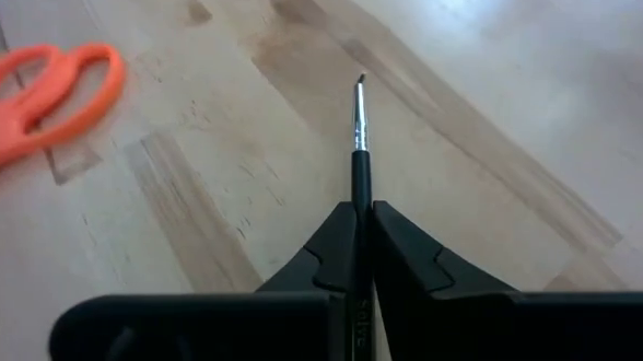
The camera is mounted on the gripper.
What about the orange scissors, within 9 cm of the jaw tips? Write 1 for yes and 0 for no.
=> 0
